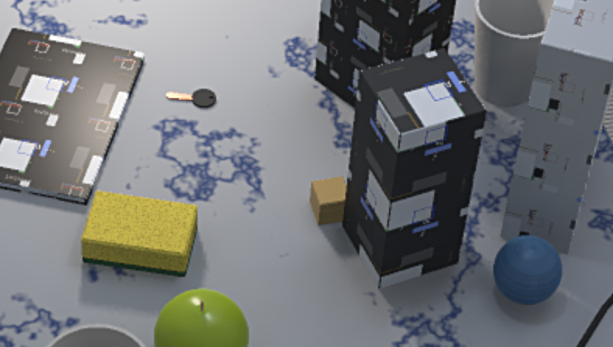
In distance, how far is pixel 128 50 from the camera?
1.623 meters

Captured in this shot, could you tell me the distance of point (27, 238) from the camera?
4.865ft

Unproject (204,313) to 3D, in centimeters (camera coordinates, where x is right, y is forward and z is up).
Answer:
(-7.7, 135.7, -10.6)

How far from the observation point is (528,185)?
57.36 inches

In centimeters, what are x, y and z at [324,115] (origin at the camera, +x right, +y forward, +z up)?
(1.6, 159.6, 5.1)

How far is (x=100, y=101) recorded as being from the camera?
5.179 ft

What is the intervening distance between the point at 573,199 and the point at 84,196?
406 mm

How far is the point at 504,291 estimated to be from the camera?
144.2 cm

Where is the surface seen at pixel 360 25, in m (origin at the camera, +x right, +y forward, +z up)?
(0.046, 1.530, 0.127)

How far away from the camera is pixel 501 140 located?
5.209ft

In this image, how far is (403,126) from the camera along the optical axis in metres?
1.334

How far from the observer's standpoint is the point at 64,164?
152.7 cm

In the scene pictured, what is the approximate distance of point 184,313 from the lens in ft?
4.455
